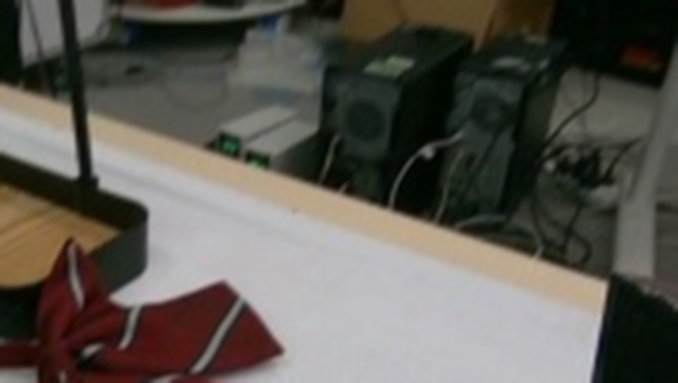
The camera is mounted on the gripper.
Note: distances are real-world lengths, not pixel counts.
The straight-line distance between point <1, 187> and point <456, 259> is 0.26 m.
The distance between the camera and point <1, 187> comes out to 0.45 m.
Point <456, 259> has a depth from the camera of 0.46 m.
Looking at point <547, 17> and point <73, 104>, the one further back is point <547, 17>.
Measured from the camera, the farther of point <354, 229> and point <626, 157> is point <626, 157>.
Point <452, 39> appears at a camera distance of 1.85 m.
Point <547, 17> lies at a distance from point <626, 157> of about 0.77 m.
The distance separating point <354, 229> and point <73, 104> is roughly 0.18 m.
